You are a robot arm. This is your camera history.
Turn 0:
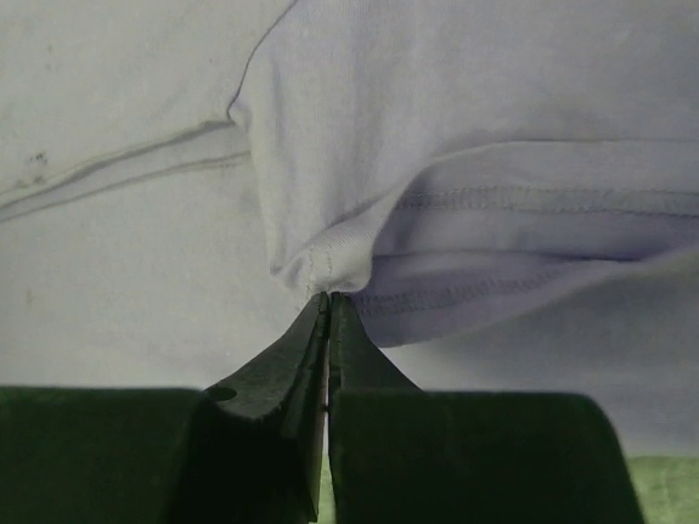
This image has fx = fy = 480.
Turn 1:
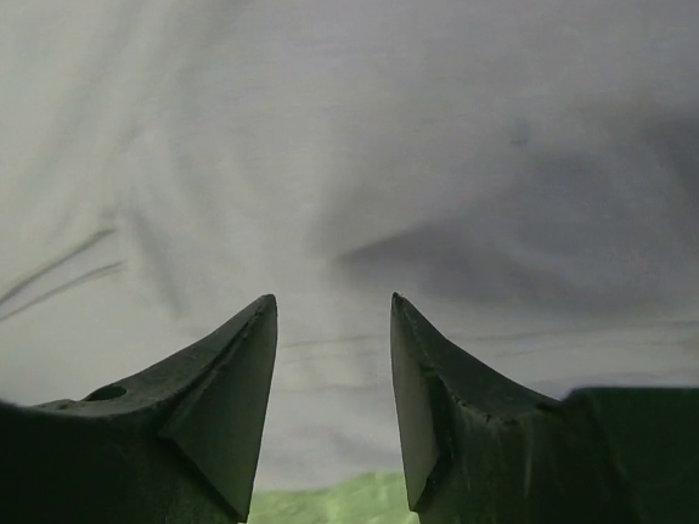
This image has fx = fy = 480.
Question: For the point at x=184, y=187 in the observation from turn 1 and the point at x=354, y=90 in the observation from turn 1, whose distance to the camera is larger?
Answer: the point at x=184, y=187 in the observation from turn 1

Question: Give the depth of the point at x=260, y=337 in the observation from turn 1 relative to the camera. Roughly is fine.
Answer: roughly 12 cm

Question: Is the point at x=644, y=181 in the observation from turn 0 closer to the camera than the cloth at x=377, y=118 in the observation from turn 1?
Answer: yes

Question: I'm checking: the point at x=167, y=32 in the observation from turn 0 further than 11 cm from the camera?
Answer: yes

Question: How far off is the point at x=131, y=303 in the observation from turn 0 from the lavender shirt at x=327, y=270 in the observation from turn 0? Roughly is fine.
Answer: roughly 11 cm

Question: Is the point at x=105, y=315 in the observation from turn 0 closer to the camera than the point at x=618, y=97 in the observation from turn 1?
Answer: no

